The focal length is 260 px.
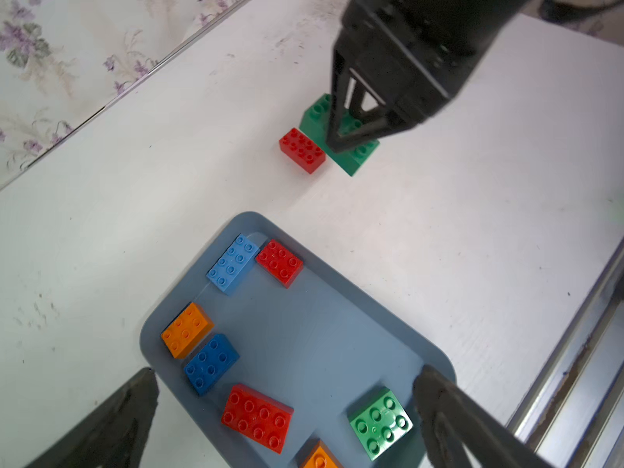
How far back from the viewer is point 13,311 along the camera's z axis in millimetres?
322

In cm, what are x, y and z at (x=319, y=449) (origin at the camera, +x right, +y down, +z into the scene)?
(0.5, 18.2, 24.1)

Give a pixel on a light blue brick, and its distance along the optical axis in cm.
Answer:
(232, 263), 31.0 cm

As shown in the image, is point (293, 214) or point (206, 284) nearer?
point (206, 284)

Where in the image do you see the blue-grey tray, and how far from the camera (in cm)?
(323, 324), 30.0 cm

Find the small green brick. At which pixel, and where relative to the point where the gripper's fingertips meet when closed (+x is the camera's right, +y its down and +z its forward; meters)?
[380,423], offset (0.070, 0.111, 0.151)

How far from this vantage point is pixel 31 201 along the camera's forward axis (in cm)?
38.9

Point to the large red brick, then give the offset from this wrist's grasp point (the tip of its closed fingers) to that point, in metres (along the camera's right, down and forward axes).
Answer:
[257, 417], offset (-0.045, 0.116, 0.156)

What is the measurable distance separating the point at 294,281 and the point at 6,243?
45.2 centimetres

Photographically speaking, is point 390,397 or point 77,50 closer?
point 390,397

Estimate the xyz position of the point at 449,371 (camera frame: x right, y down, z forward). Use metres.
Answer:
(0.123, 0.117, 0.253)

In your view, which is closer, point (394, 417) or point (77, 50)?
point (394, 417)

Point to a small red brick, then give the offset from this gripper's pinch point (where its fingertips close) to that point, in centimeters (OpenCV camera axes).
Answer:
(280, 263), offset (-3.0, -1.7, 21.3)

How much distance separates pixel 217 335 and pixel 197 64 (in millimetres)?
470

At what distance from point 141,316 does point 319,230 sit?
9.74 inches

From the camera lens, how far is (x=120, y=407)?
0.070 meters

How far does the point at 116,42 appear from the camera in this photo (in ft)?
1.489

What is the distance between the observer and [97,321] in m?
0.312

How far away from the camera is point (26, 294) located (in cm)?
33.0

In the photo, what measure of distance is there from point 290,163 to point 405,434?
1.059ft

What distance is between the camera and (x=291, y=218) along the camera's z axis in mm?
352

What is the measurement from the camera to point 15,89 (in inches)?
15.07

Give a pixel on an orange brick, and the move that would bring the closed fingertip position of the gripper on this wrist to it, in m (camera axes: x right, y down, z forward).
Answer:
(187, 330), offset (-0.130, 0.051, 0.185)
